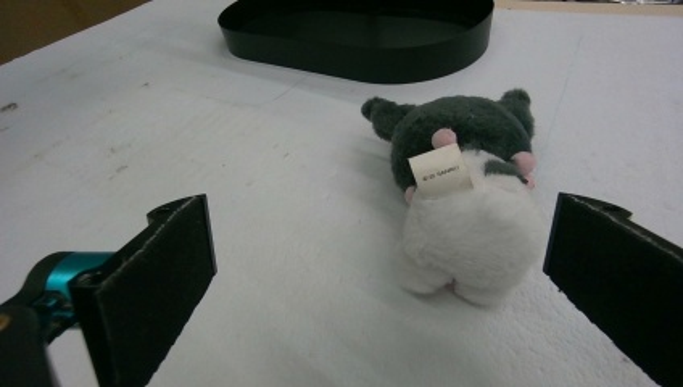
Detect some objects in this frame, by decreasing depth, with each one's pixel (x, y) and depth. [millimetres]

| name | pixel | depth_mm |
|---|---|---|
| black oval tray | [369, 41] | 347 |
| gray white plush toy | [479, 242] | 115 |

